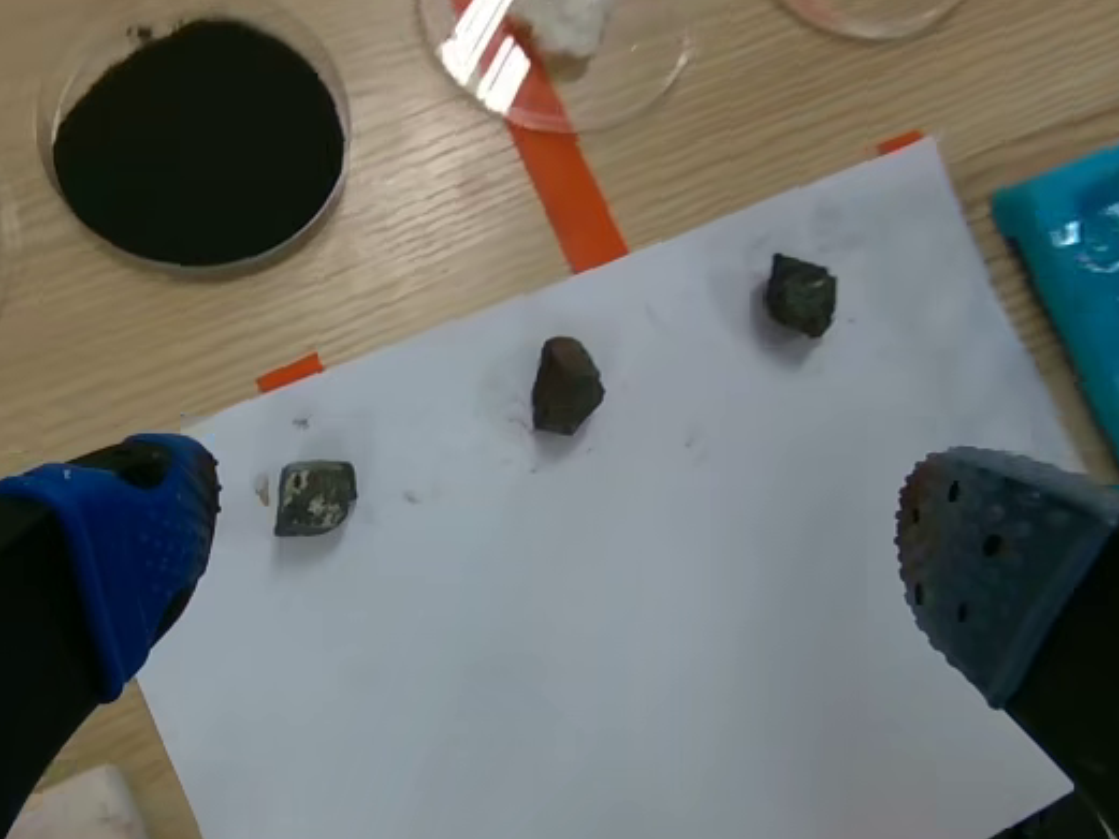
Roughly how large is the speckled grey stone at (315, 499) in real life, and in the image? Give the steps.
True size ≈ 2.0 cm
Opposite edges: (315, 460), (315, 535)
Size in pixels = 535 - 460 = 75 px
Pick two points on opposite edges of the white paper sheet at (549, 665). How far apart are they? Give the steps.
True size ≈ 29.8 cm
Opposite edges: (192, 803), (1082, 460)
Size in pixels = sqrt((1082 - 192)^2 + (803 - 460)^2) = 954 px
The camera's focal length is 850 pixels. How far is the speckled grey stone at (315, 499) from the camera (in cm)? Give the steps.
Distance from the camera = focal length * true size / size in pixels = 850 * 2.0 / 75 = 22.7 cm
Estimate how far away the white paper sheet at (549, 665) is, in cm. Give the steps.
Distance from the camera = focal length * true size / size in pixels = 850 * 29.8 / 954 = 26.6 cm
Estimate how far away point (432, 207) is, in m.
0.258
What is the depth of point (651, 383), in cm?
26.1
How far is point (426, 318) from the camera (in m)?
0.253
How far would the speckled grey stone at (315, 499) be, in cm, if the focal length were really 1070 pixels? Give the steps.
Distance from the camera = focal length * true size / size in pixels = 1070 * 2.0 / 75 = 28.5 cm
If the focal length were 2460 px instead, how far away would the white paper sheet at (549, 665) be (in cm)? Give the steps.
Distance from the camera = focal length * true size / size in pixels = 2460 * 29.8 / 954 = 76.8 cm
